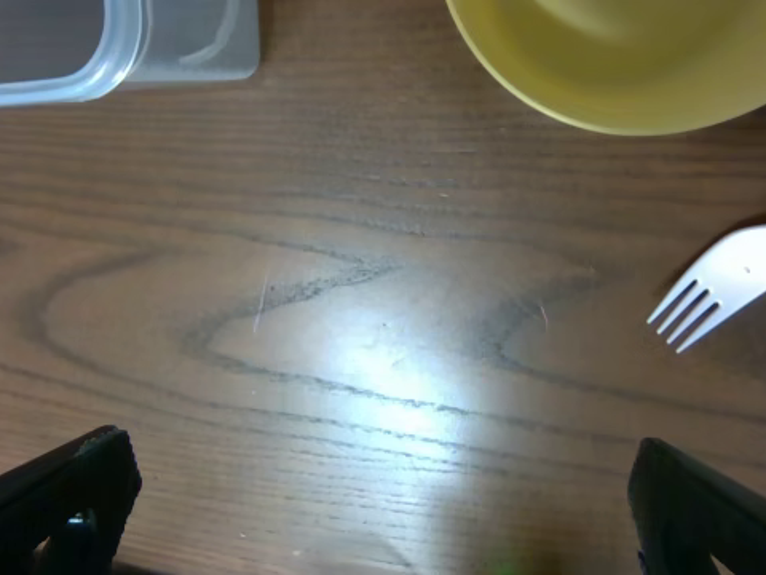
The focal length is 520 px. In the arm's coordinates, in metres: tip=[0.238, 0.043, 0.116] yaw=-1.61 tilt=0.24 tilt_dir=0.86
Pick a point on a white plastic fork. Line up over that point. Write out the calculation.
White plastic fork: pixel (750, 261)
Going straight down, the gripper lands at: (435, 284)
Gap right in the image ≈ 0.114 m
Gap up in the image ≈ 0.017 m
Image right, in the arm's axes = (cos(yaw), sin(yaw)) = (cos(-1.61), sin(-1.61)) = (-0.039, -0.999)
Image up, in the arm's axes = (-sin(yaw), cos(yaw)) = (0.999, -0.039)
Move = gap right × image right + gap up × image up = 0.114 × (-0.039, -0.999) + 0.017 × (0.999, -0.039) = (0.013, -0.115) m
New position = tip + move = (0.238, 0.043) + (0.013, -0.115) = (0.251, -0.072) m
Length of the move = √(0.013² + (-0.115)²) = 0.116 m
Lined up before the move (within 0.02 m)? 0.116 ≥ 0.02, so no
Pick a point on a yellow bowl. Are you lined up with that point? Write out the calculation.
Yellow bowl: pixel (629, 66)
Going straight down, the gripper lands at: (435, 284)
Gap right in the image ≈ 0.065 m
Gap up in the image ≈ 0.084 m
Image right, in the arm's axes = (cos(yaw), sin(yaw)) = (cos(-1.61), sin(-1.61)) = (-0.039, -0.999)
Image up, in the arm's axes = (-sin(yaw), cos(yaw)) = (0.999, -0.039)
Move = gap right × image right + gap up × image up = 0.065 × (-0.039, -0.999) + 0.084 × (0.999, -0.039) = (0.081, -0.068) m
New position = tip + move = (0.238, 0.043) + (0.081, -0.068) = (0.319, -0.025) m
Length of the move = √(0.081² + (-0.068)²) = 0.106 m
Lined up (within 0.02 m)? 0.106 ≥ 0.02, so no
